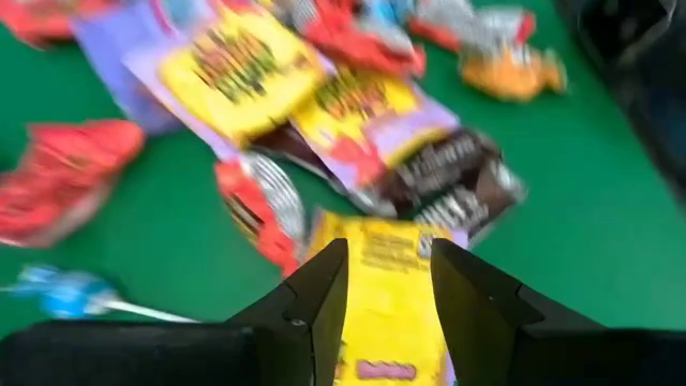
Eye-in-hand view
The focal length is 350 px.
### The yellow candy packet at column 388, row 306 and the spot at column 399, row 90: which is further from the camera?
spot at column 399, row 90

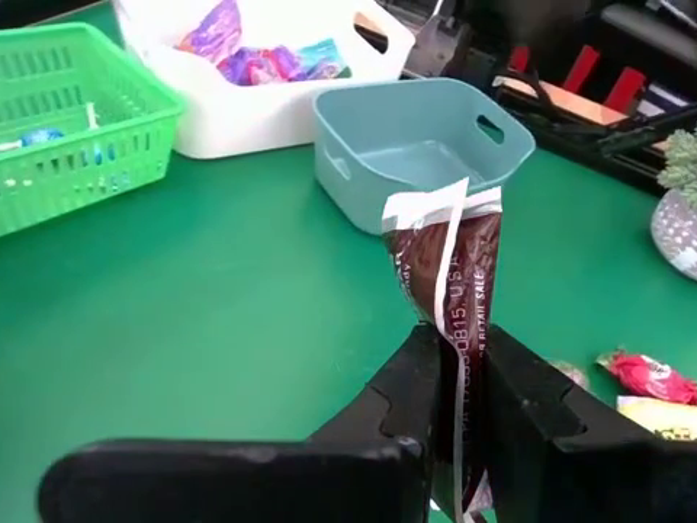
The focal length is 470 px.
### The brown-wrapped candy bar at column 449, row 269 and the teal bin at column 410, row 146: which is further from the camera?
teal bin

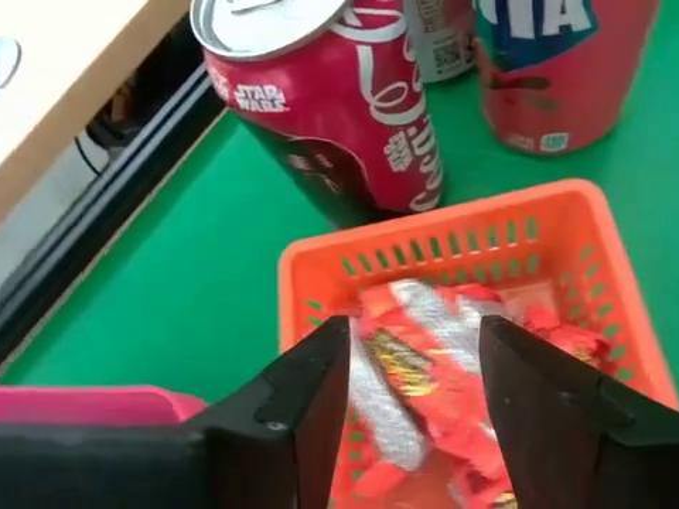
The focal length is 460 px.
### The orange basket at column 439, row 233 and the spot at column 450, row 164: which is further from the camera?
spot at column 450, row 164

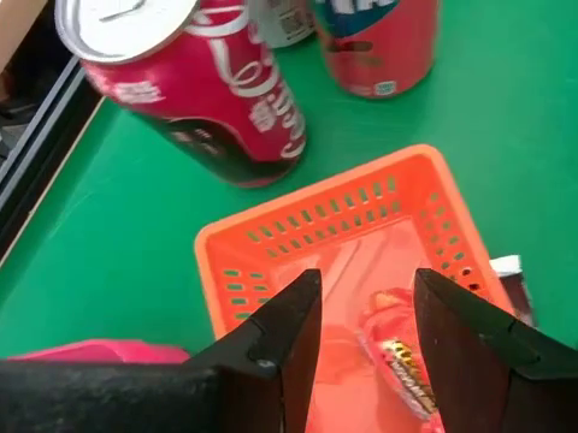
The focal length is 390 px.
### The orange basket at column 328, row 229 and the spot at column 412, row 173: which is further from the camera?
orange basket at column 328, row 229

